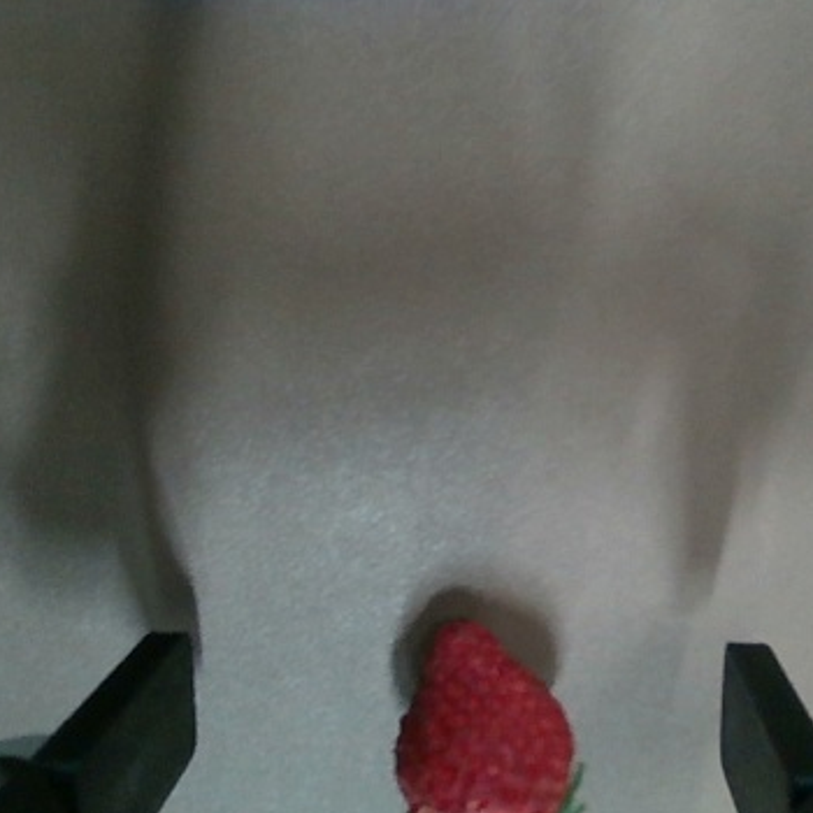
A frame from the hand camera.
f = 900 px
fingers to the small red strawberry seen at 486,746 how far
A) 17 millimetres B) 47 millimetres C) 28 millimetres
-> C
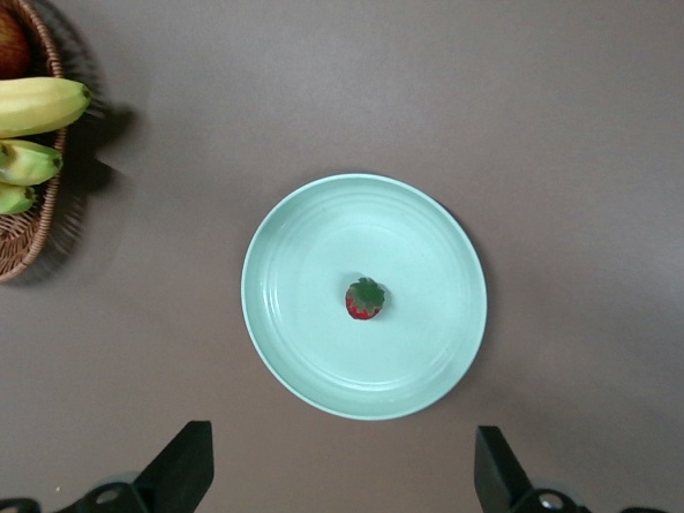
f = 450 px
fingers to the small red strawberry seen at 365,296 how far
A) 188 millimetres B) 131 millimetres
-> A
